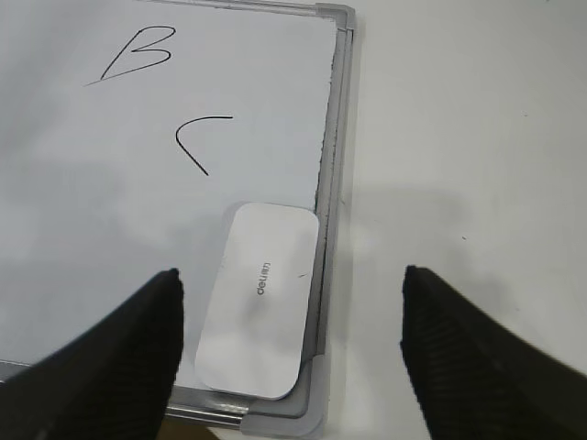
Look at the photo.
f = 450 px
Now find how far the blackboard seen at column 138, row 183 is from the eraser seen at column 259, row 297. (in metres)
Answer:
Somewhere around 0.160 m.
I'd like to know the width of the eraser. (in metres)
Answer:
Close to 0.060 m.
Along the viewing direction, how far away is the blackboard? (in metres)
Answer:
Depth: 0.374 m.
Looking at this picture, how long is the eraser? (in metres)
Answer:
About 0.131 m.
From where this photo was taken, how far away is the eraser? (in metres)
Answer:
It's 0.281 m away.
